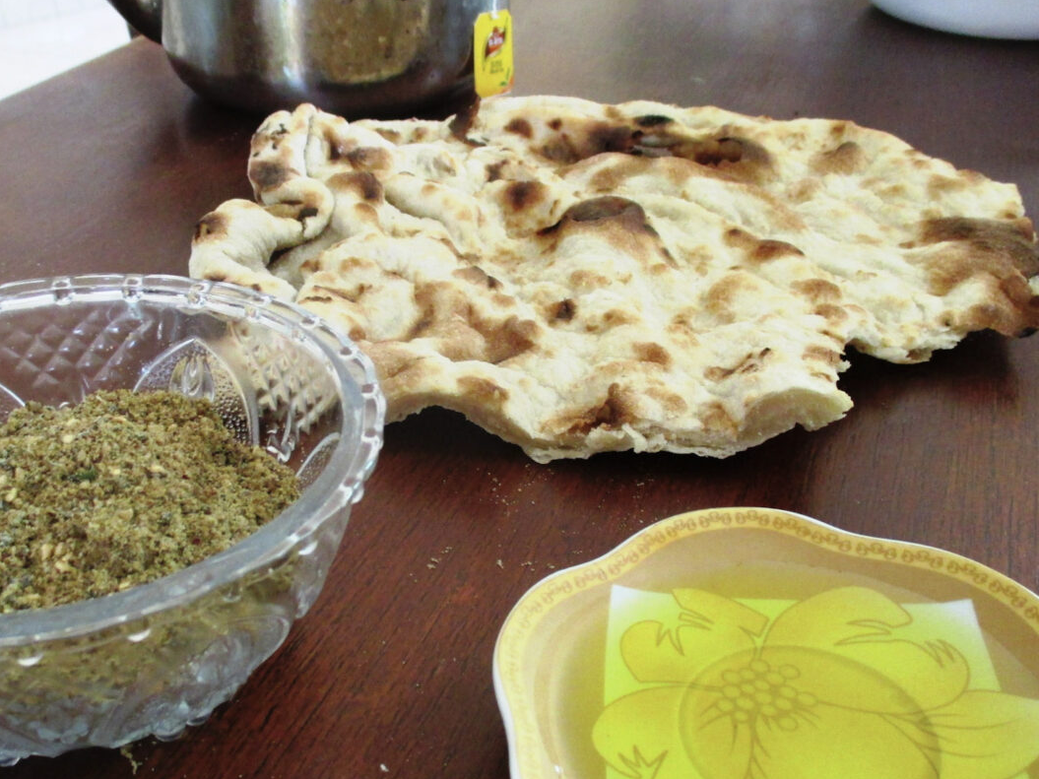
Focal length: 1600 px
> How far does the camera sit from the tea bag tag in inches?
23.7 inches.
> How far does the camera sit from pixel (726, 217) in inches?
20.2 inches.
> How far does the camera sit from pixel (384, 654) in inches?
15.6 inches.
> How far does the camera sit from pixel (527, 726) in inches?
14.3 inches.
